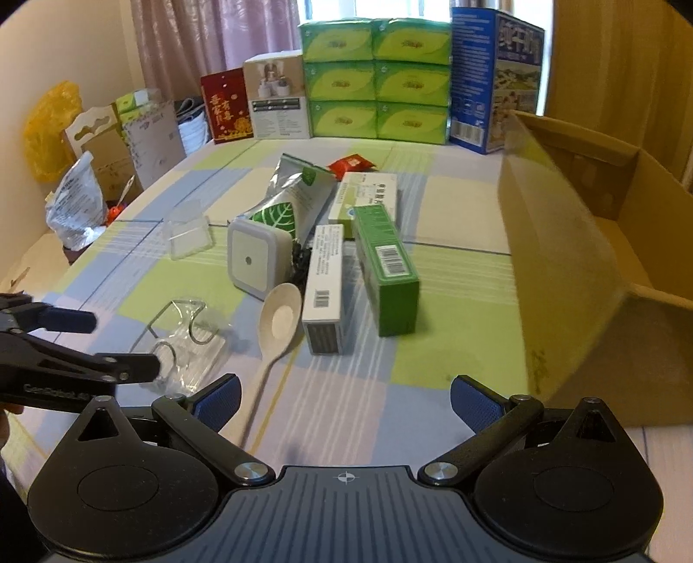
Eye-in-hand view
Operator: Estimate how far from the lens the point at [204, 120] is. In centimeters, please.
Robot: 136.1 cm.
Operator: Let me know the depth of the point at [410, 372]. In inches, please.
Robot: Somewhere near 9.2 in.
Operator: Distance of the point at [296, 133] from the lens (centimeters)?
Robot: The depth is 59.6 cm.
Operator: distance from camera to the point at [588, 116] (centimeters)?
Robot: Depth: 49.4 cm.
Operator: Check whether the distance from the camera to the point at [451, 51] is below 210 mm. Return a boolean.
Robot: false
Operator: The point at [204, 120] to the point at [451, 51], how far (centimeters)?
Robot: ~140.6 cm
